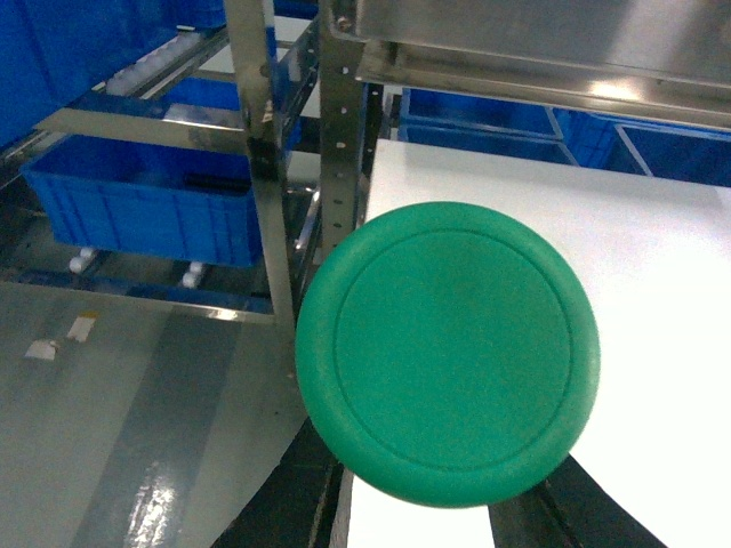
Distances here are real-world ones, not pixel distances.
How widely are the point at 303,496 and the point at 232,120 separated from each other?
1.820ft

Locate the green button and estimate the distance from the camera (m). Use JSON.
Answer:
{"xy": [448, 355], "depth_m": 0.063}

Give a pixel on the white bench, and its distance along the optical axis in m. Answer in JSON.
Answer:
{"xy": [640, 263], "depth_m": 0.379}

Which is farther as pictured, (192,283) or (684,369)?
(192,283)

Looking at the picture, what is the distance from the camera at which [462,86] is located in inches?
14.27

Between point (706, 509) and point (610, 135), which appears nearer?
point (706, 509)

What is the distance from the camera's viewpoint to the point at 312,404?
6.1 cm

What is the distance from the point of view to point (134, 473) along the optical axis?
923mm

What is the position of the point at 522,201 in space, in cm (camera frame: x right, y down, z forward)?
(13.1, -7.4, 40.7)

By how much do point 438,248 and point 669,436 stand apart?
316 millimetres

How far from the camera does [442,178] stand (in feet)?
1.36

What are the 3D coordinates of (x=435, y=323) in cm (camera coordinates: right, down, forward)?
(0.9, 0.6, 6.4)

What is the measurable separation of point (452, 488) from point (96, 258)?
1047 millimetres

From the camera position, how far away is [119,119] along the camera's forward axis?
0.53 metres

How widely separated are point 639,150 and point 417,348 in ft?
3.99

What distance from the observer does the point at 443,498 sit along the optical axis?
2.40 inches

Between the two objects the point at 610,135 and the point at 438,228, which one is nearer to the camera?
the point at 438,228

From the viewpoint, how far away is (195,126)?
53.2 cm

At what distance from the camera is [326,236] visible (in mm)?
720
